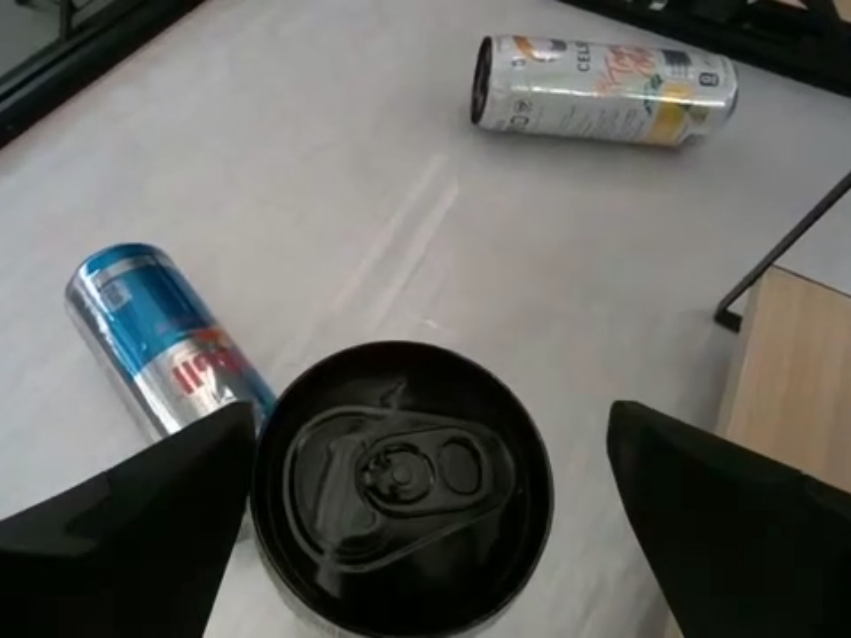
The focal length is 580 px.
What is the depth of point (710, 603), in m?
0.08
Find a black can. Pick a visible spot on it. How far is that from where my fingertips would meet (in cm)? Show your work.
Where the fingertips would meet: at (427, 425), depth ~ 11.0 cm
Black can: at (401, 488), depth ~ 9.8 cm
Ahead = object depth - fingertip depth = 9.8 - 11.0 = -1.2 cm
Right of the fingertips ~ -0.5 cm
Down from the fingertips ~ 0.9 cm
Distance = sqrt(ahead**2 + right**2 + down**2) = sqrt((-1.2)**2 + (-0.5)**2 + 0.9**2) = 1.6 cm
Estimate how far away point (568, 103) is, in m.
0.35
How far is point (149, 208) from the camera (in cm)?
34.4
